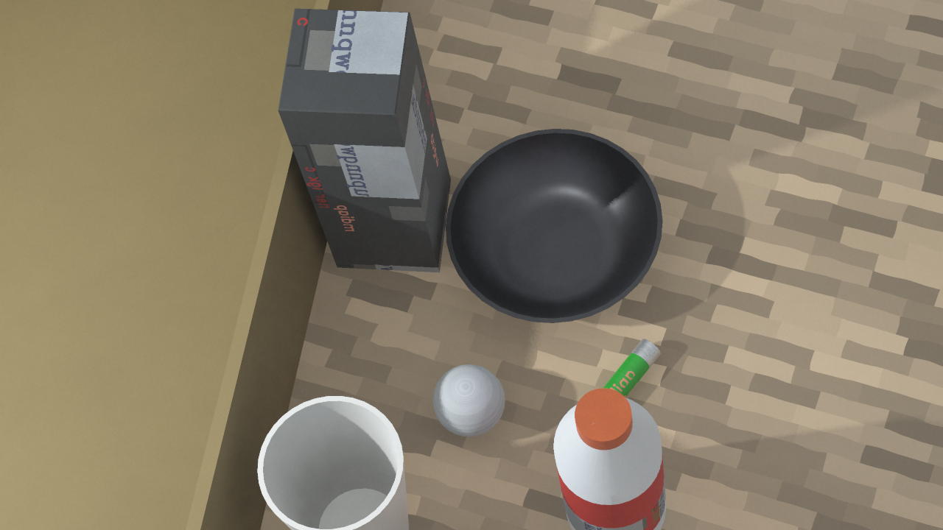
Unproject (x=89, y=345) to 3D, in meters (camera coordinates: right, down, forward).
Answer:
(-0.237, 0.050, 1.347)

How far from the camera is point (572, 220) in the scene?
1.348 m

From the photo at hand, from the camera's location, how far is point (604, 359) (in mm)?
1309

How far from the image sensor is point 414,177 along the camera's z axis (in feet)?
4.054

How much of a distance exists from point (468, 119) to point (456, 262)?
4.82 inches

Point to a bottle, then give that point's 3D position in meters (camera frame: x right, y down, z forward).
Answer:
(610,464), at (0.074, 0.106, 1.151)

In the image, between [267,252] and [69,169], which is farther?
[69,169]

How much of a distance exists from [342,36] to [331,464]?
249 mm

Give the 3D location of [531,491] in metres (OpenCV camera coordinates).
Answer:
(0.035, 0.134, 1.278)

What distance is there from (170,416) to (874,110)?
47.8 cm

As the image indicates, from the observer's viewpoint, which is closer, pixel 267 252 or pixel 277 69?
pixel 267 252

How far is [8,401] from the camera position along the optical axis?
1.336 meters

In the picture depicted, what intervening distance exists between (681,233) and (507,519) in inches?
8.35

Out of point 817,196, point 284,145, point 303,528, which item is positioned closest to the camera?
point 303,528

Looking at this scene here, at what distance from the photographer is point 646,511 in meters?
1.208

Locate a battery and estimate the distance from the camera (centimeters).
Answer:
[633, 367], 129.0 centimeters

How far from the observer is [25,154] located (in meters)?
1.411

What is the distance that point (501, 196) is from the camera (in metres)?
1.352

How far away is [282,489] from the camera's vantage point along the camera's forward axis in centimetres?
121.2
